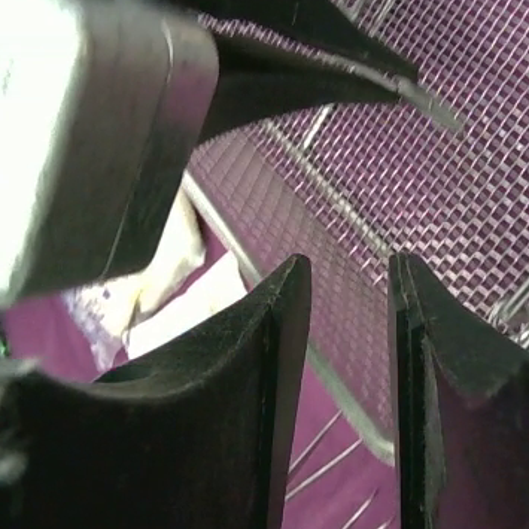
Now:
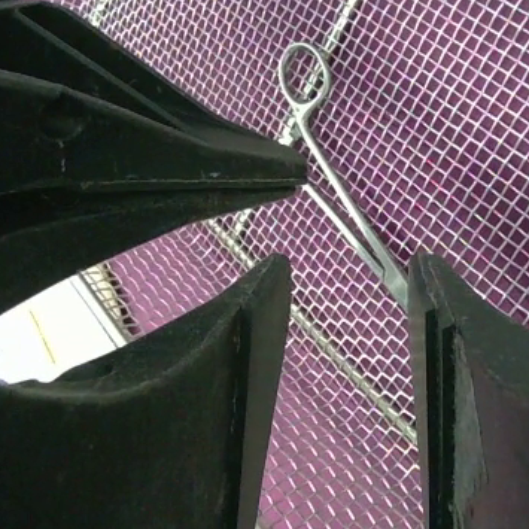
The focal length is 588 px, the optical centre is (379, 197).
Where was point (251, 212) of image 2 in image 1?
[318, 129]
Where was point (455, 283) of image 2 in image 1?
on the gripper
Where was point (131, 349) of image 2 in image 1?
on the gripper
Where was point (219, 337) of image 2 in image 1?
on the gripper
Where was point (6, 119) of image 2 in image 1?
moved
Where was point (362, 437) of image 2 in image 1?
hidden
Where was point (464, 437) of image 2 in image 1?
on the gripper
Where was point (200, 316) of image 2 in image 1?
on the gripper
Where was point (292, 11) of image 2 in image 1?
out of view
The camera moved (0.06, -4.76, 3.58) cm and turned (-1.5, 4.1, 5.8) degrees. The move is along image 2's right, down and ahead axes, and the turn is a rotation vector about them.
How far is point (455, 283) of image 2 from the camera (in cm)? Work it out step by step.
Match in image 1: it moves with the camera, so can't triangulate
Depth by eye ≈ 11.7 cm
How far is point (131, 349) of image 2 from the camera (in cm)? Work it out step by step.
Match in image 1: it moves with the camera, so can't triangulate
Depth by eye ≈ 8.4 cm
